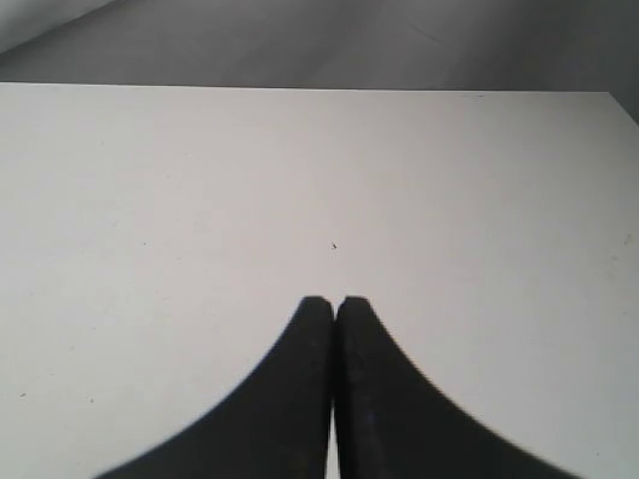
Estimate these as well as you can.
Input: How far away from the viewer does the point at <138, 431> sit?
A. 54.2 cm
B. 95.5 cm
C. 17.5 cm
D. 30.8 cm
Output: D
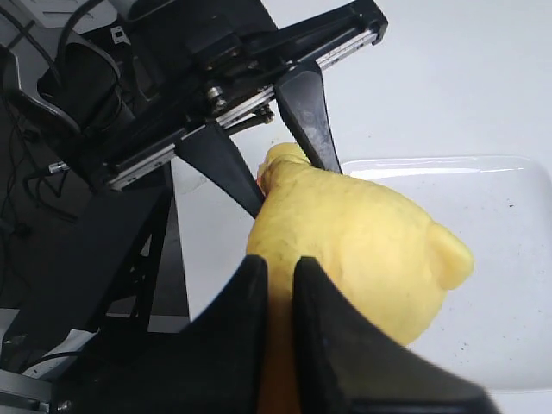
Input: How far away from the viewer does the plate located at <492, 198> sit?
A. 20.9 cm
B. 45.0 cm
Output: B
